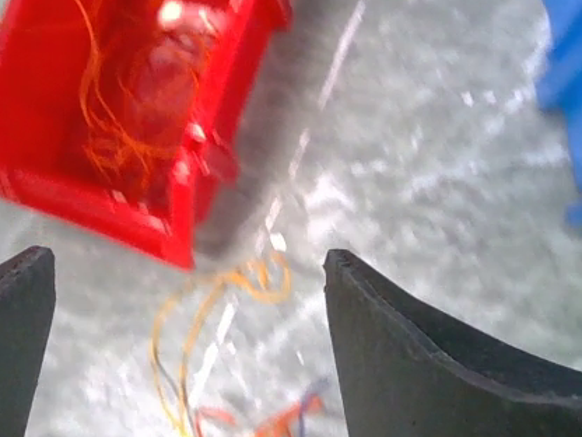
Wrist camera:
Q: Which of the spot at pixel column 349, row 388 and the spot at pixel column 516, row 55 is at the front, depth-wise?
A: The spot at pixel column 349, row 388
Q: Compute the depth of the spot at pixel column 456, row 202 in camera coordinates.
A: 31.8 centimeters
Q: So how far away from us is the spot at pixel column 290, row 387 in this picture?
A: 32.0 centimeters
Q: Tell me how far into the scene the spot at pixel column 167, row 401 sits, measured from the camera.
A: 32.7 centimeters
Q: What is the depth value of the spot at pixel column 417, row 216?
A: 32.0 centimeters
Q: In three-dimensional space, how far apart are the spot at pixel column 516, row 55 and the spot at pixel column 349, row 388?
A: 24.9 centimeters
